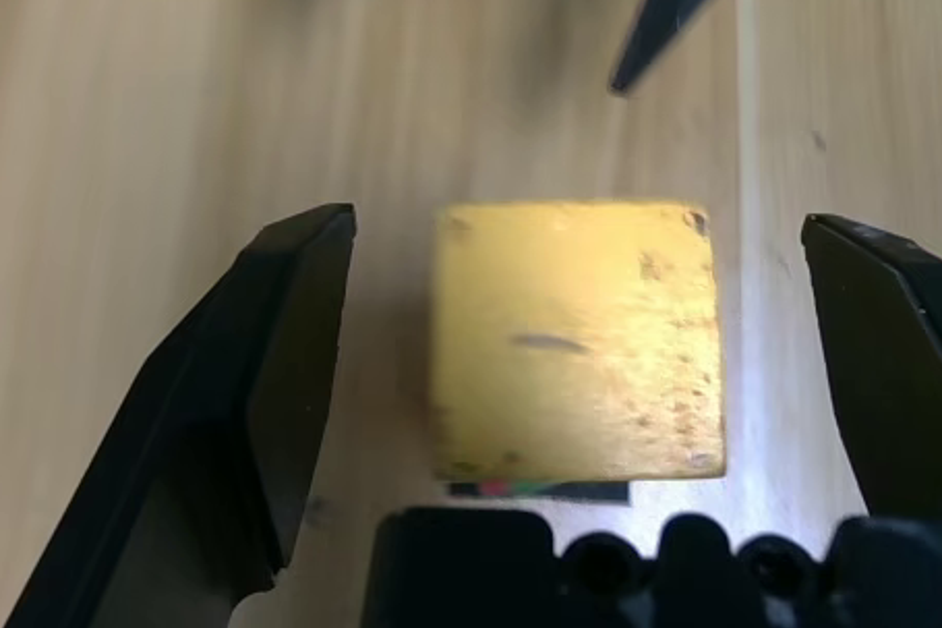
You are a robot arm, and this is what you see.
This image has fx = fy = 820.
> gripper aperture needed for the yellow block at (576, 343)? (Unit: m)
about 0.038 m
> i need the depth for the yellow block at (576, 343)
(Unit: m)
about 0.106 m
